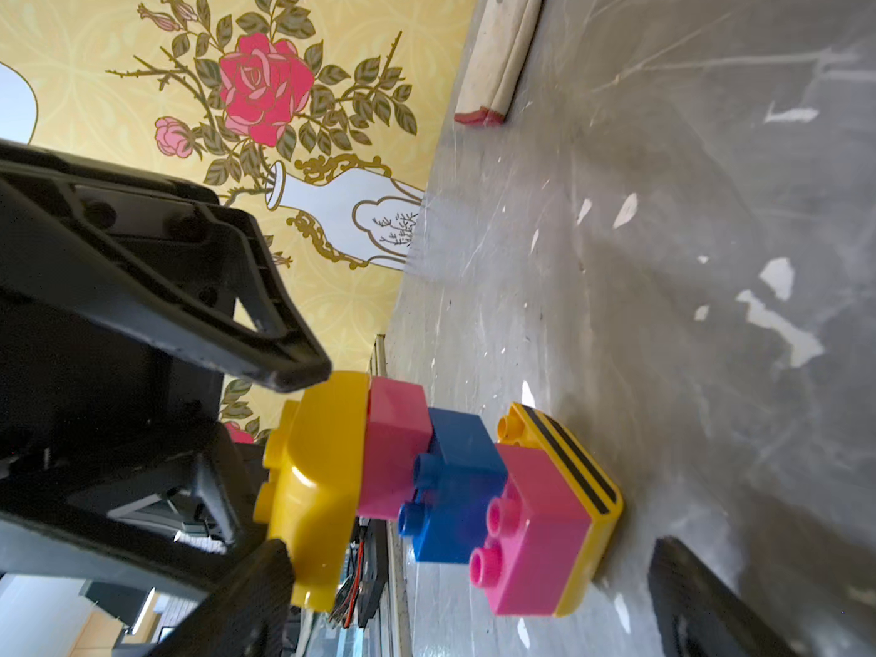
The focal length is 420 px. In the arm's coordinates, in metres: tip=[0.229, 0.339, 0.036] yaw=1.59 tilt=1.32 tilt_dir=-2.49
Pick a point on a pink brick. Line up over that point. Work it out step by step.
Pink brick: at (540, 520)
Where the gripper would land: (531, 561)
Error right in the image ≈ 0.007 m
Error up in the image ≈ 0.008 m
Image right, in the arm's axes = (cos(yaw), sin(yaw)) = (cos(1.59), sin(1.59)) = (-0.019, 1.000)
Image up, in the arm's axes = (-sin(yaw), cos(yaw)) = (-1.000, -0.019)
Move = error right × image right + error up × image up = 0.007 × (-0.019, 1.000) + 0.008 × (-1.000, -0.019) = (-0.008, 0.007) m
Target = tip + move = (0.229, 0.339) + (-0.008, 0.007) = (0.221, 0.346) m
Length of the move = √((-0.008)² + 0.007²) = 0.011 m
Lined up before moving (within 0.02 m)? 0.011 < 0.02, so yes
